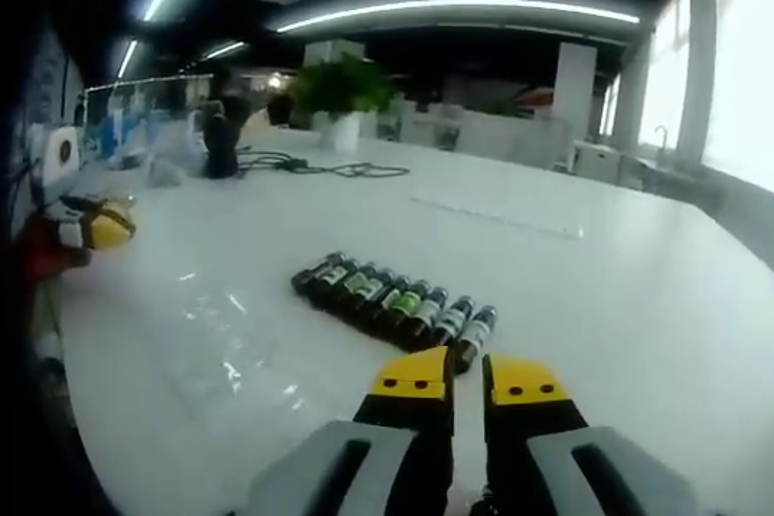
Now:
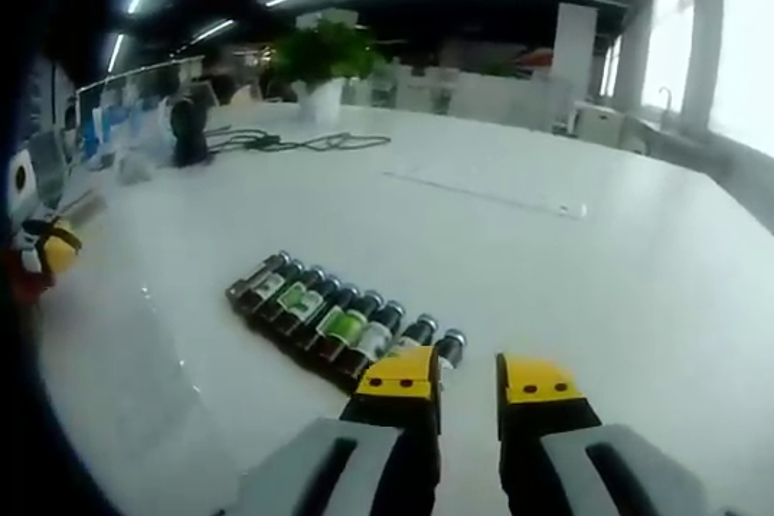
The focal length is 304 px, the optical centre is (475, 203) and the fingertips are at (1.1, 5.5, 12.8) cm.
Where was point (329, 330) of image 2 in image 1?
[392, 304]
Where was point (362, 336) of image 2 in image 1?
[419, 308]
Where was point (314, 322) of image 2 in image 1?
[379, 299]
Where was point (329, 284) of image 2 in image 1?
[384, 275]
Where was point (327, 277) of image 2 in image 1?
[382, 270]
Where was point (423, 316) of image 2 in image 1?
[464, 297]
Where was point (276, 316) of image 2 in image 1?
[342, 296]
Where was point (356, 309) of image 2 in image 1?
[411, 291]
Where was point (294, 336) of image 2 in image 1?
[361, 310]
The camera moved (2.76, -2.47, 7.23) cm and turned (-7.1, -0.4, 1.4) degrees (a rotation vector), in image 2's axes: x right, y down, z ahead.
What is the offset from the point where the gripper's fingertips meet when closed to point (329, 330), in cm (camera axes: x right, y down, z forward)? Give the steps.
Match in image 1: (392, 304)
Lens distortion: too large to triangulate
Depth by eye ≈ 15.9 cm
Right of the camera ≈ -9.0 cm
Down from the camera ≈ 7.8 cm
Offset = (right, down, depth) - fingertips = (-9.0, 7.8, 15.9) - (1.1, 5.5, 12.8) = (-10.1, 2.3, 3.1) cm
Between the fingers? no
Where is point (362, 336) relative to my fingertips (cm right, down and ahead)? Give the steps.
Match in image 1: (419, 308)
Lens distortion: too large to triangulate
Depth by eye ≈ 16.1 cm
Right of the camera ≈ -6.8 cm
Down from the camera ≈ 8.0 cm
Offset = (right, down, depth) - fingertips = (-6.8, 8.0, 16.1) - (1.1, 5.5, 12.8) = (-7.9, 2.5, 3.3) cm
Between the fingers? no
